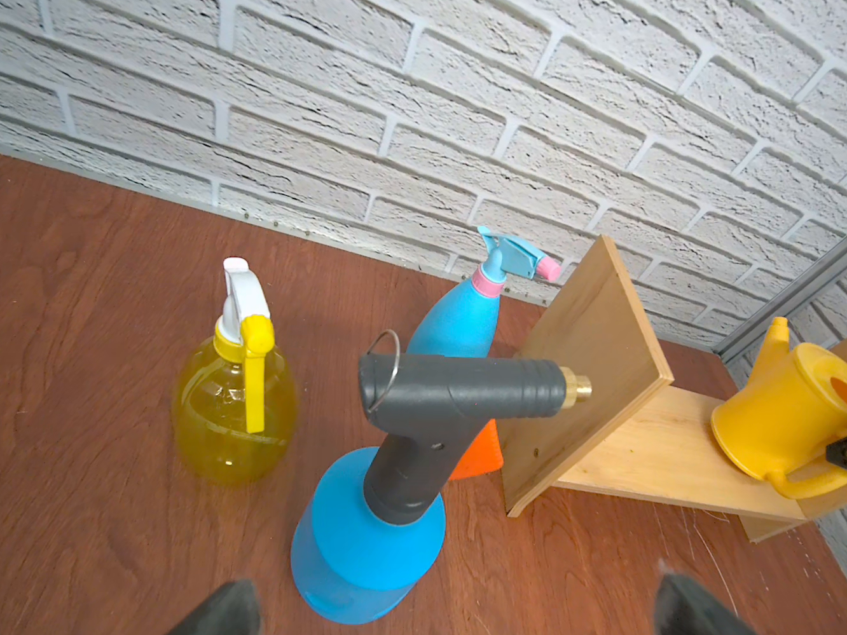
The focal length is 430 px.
**Can you see if the yellow bottle located at 251,368 is left of the fingertips? True or false?**
True.

**How far ahead along the tool axis is the yellow bottle located at 251,368 from the TCP?**
About 15 cm.

**Quick sanity check: is the light-blue spray bottle located at 454,332 closer than 52 cm to the end effector tips? True or false?**
True.

